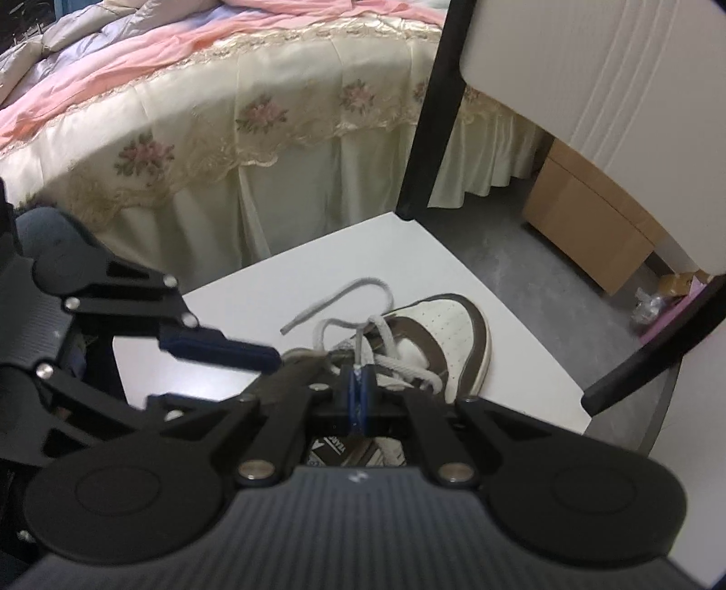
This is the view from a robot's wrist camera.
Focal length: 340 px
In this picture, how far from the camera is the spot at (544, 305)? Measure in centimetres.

84.4 centimetres.

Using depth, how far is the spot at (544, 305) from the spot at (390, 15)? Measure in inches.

Somewhere around 32.4 inches.

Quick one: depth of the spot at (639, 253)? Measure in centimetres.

67.3 centimetres from the camera.

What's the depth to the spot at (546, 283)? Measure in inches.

Looks like 34.9 inches.

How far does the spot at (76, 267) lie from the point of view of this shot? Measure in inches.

It's roughly 5.3 inches from the lens.

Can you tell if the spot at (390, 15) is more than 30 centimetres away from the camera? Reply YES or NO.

YES

